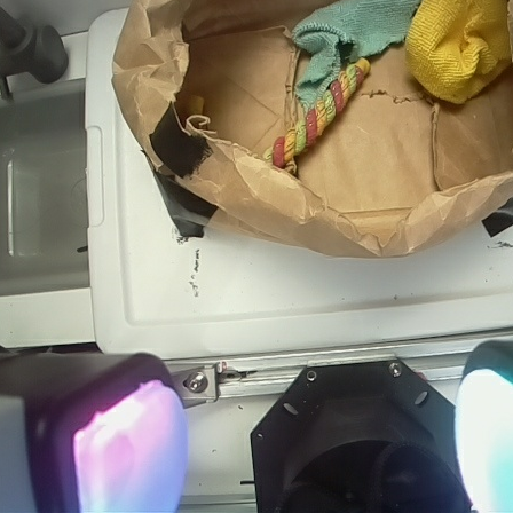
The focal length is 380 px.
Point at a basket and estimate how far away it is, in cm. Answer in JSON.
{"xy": [305, 210], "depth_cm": 17.1}
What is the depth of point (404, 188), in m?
0.28
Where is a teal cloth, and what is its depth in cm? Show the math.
Pixel: (342, 26)
Endpoints: (334, 3), (371, 55)
Size in the image = sqrt((371 - 334)^2 + (55 - 3)^2) = 64 px
Real size ≈ 5.0 cm
Distance = focal length * real size / size in the image = 380 * 5.0 / 64 = 29.7 cm
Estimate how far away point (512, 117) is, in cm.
28.1
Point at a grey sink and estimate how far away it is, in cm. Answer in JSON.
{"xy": [18, 194], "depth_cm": 31.9}
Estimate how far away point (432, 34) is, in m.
0.25
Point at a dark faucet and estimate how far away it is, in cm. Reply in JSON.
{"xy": [10, 42], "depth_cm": 27.8}
